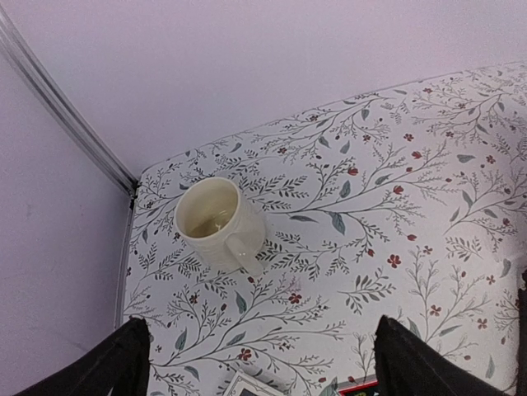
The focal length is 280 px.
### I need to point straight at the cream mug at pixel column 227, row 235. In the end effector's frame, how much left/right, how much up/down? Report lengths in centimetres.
Left by 3.8 cm, down by 8.7 cm

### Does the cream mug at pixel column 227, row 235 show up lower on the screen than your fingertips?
No

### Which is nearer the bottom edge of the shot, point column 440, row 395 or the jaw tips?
Point column 440, row 395

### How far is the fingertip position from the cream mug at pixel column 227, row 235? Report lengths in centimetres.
Approx. 21.8 cm

